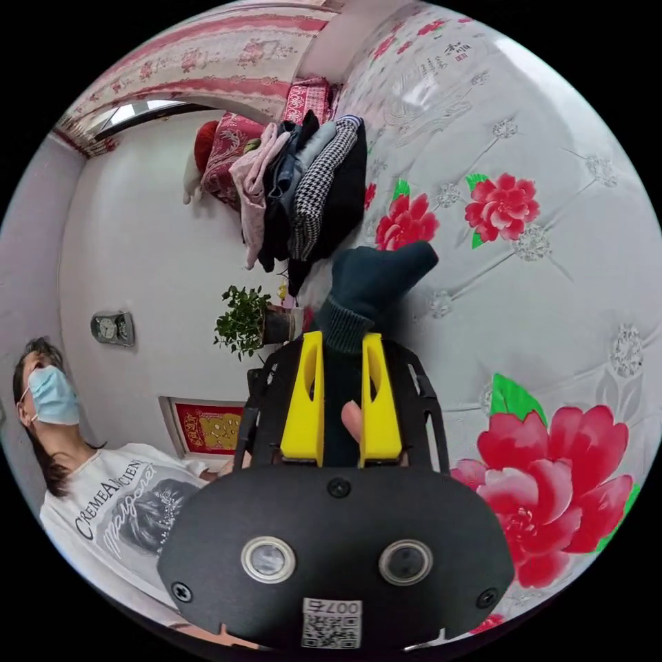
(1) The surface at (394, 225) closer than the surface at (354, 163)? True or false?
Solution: True.
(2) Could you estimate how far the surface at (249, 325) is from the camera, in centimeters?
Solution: Around 111.6 cm.
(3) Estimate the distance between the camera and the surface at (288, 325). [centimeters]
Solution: Around 116.5 cm.
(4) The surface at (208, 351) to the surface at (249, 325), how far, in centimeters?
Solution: Around 80.0 cm.
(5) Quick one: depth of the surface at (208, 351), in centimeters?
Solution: Around 156.6 cm.
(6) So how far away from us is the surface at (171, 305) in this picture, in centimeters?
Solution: Around 134.0 cm.
